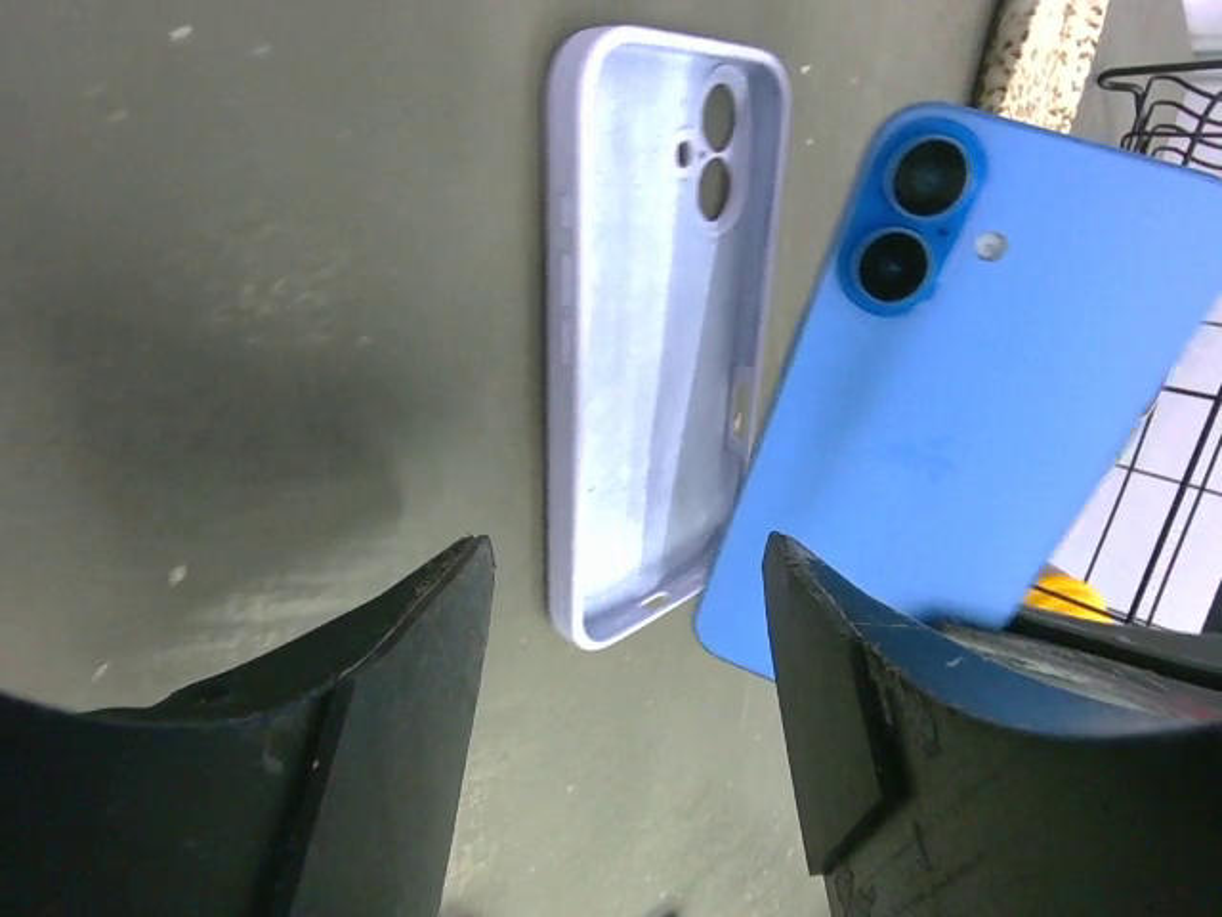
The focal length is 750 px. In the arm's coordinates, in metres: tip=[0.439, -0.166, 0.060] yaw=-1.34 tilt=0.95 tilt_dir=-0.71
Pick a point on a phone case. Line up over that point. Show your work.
Phone case: at (655, 285)
Going straight down, the gripper lands at: (493, 499)
Error right in the image ≈ 0.052 m
Error up in the image ≈ 0.044 m
Image right, in the arm's axes = (cos(yaw), sin(yaw)) = (cos(-1.34), sin(-1.34)) = (0.229, -0.973)
Image up, in the arm's axes = (-sin(yaw), cos(yaw)) = (0.973, 0.229)
Move = error right · image right + error up · image up = 0.052 · (0.229, -0.973) + 0.044 · (0.973, 0.229) = (0.055, -0.041) m
Goal = tip + move = (0.439, -0.166) + (0.055, -0.041) = (0.494, -0.207) m
Distance to move = √(0.055² + (-0.041)²) = 0.069 m
Lined up before moving (within 0.02 m)? 0.069 ≥ 0.02, so no
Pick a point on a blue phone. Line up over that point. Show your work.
Blue phone: at (1016, 285)
Going straight down, the gripper lands at: (493, 499)
Error right in the image ≈ 0.065 m
Error up in the image ≈ 0.050 m
Image right, in the arm's axes = (cos(yaw), sin(yaw)) = (cos(-1.34), sin(-1.34)) = (0.229, -0.973)
Image up, in the arm's axes = (-sin(yaw), cos(yaw)) = (0.973, 0.229)
Move = error right · image right + error up · image up = 0.065 · (0.229, -0.973) + 0.050 · (0.973, 0.229) = (0.064, -0.052) m
Goal = tip + move = (0.439, -0.166) + (0.064, -0.052) = (0.503, -0.218) m
Distance to move = √(0.064² + (-0.052)²) = 0.082 m
Lined up before moving (within 0.02 m)? 0.082 ≥ 0.02, so no
